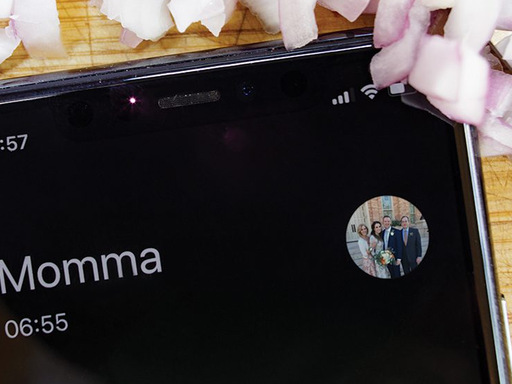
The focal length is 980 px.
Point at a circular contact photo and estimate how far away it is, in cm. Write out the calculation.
Position in the image: (386, 237)
Edge pixels: (347, 225), (426, 249)
Size in the image = √((426 − 347)² + (249 − 225)²) = 83 px
True size ≈ 1.1 cm
Depth = focal length × true size / size in the image = 980 × 1.1 / 83 = 13.0 cm
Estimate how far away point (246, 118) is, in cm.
12.8
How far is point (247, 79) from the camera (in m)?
0.128
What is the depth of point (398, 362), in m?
0.128
